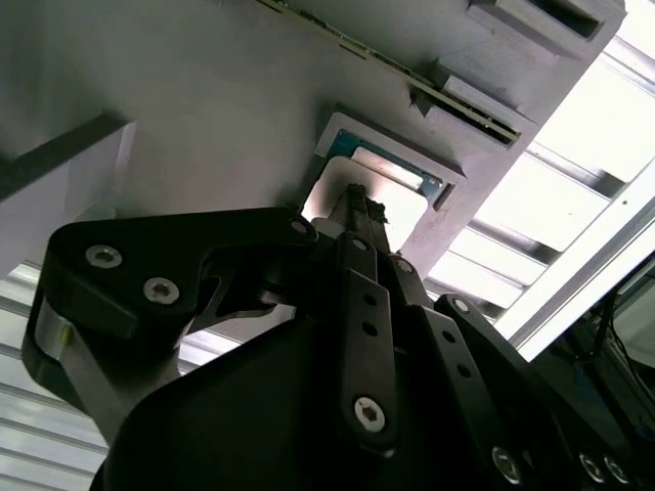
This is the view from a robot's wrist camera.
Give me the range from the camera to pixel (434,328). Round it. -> The camera is separated from pixel (434,328) by 9 cm.
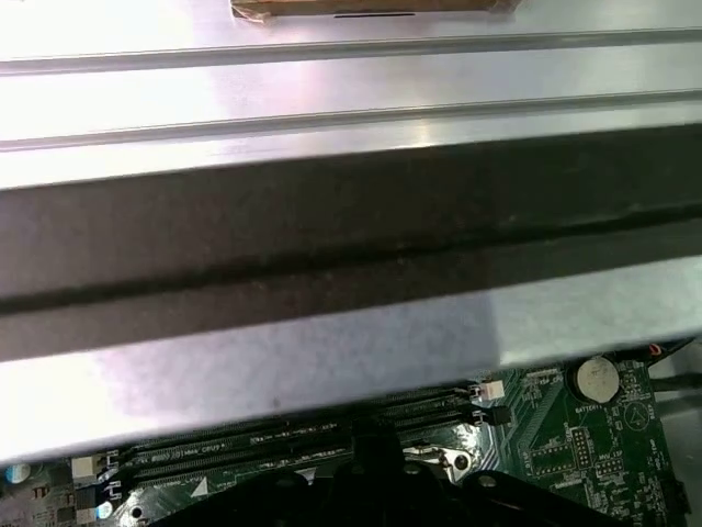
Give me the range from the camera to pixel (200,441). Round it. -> The camera is separated from pixel (200,441) by 17 cm.
